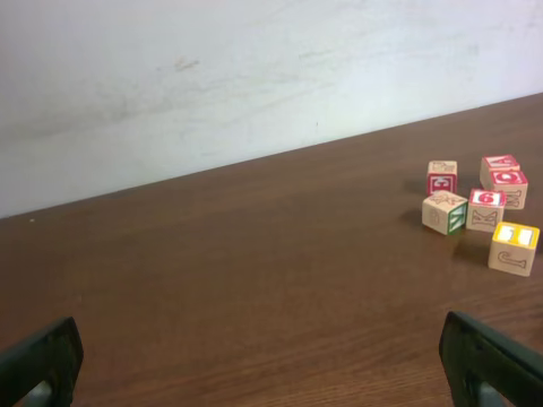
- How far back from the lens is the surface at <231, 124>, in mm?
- 606 mm.
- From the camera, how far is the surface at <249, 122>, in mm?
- 608 mm.
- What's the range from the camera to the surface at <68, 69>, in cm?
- 53.4 cm.
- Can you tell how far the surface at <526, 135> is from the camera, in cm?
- 52.4 cm.
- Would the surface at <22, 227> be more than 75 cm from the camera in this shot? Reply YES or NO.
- NO.
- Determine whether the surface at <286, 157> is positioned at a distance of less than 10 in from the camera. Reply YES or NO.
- NO.
